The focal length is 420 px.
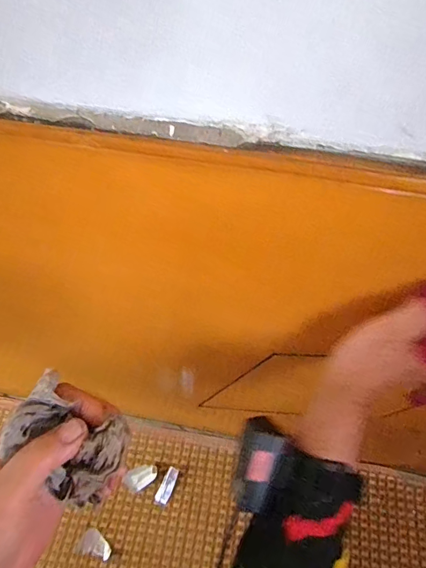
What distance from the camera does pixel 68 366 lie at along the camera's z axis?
3.596ft

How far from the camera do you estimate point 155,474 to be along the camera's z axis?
66.0 cm

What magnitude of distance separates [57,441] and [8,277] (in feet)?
2.742

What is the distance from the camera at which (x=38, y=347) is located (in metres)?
1.057

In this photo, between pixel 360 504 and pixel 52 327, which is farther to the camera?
pixel 52 327

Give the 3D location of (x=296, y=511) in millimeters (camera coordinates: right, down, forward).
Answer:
(65, 177, 326)

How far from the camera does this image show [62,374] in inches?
43.57

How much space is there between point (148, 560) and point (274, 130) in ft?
2.043

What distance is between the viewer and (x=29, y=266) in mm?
977

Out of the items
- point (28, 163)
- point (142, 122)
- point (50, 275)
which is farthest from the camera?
point (50, 275)

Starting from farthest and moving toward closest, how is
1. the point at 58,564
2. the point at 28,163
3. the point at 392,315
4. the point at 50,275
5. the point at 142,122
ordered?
1. the point at 50,275
2. the point at 28,163
3. the point at 58,564
4. the point at 392,315
5. the point at 142,122

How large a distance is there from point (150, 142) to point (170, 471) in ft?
1.892

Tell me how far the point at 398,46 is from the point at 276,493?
1.729 ft

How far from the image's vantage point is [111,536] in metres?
0.615

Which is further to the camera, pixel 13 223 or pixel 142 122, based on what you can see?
pixel 13 223

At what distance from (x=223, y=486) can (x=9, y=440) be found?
48.6cm

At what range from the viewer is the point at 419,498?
64.6 centimetres

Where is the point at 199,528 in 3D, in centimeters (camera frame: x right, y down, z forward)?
(-2.0, 36.5, 62.4)

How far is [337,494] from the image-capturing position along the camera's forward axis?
32.4cm

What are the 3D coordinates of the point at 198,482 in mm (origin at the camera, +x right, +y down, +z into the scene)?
(-22, 312, 655)

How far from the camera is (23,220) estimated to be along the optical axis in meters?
0.931

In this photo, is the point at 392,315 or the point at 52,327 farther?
the point at 52,327
